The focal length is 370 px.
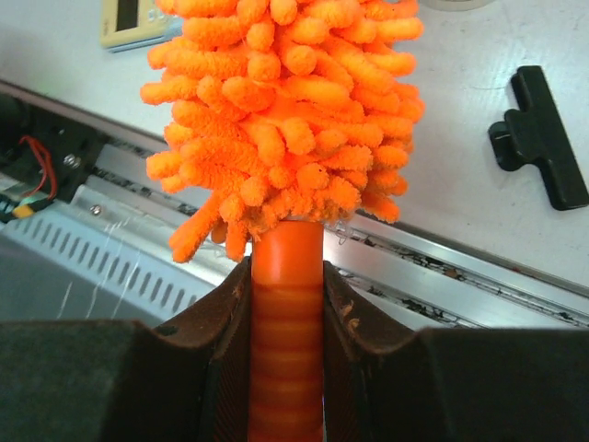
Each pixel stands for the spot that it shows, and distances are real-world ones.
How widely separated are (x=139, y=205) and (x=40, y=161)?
10.2cm

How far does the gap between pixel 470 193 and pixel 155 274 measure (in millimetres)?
239

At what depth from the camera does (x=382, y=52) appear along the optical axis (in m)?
0.119

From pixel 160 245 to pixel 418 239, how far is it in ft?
0.637

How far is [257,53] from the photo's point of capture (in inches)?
4.06

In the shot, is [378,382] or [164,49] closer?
[378,382]

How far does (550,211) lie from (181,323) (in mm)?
246

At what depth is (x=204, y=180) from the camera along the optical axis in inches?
4.11

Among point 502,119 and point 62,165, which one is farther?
point 62,165

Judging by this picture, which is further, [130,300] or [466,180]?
[130,300]

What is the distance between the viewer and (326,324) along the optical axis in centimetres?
10.5

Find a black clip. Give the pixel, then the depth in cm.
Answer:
(538, 133), 23.1 cm

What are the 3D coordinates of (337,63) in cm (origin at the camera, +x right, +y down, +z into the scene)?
(1.3, -4.9, 10.9)

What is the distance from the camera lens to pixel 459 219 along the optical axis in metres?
0.245

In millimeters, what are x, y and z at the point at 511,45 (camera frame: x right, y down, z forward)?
(156, -128, 258)

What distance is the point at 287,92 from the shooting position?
108 mm

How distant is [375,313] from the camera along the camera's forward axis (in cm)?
9.0

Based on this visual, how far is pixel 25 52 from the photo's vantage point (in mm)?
365
